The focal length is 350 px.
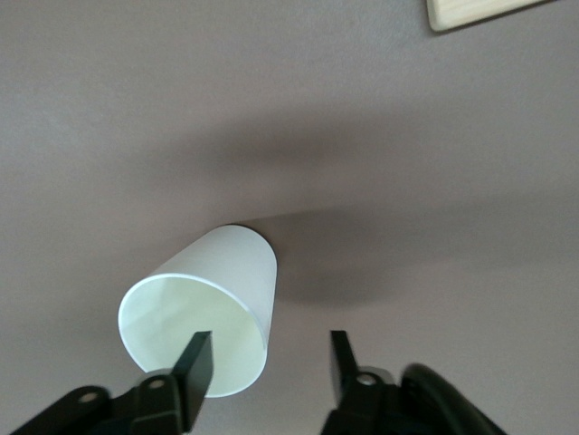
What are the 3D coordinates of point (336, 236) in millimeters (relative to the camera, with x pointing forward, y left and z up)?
(230, -29, -12)

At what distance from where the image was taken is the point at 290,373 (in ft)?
0.917

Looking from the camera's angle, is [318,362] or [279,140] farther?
[318,362]

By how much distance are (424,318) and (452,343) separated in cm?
3.0

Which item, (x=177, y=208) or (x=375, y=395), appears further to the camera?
(x=177, y=208)

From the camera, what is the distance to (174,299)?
0.669 ft

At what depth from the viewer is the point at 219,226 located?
24.0 centimetres

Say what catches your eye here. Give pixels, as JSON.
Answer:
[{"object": "cup", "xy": [213, 294]}]

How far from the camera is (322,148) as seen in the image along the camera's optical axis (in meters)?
0.210

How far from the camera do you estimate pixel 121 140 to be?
0.742 feet

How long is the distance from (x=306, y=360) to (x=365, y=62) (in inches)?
8.42

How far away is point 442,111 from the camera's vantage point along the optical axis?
19.2cm

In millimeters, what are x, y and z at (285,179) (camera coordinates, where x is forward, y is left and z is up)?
(220, 4, 24)

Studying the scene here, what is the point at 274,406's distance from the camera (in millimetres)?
296

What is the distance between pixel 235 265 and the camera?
0.186 m

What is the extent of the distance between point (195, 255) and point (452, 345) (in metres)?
0.191

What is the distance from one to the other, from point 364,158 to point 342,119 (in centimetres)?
2.6

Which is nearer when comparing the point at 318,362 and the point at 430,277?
the point at 430,277
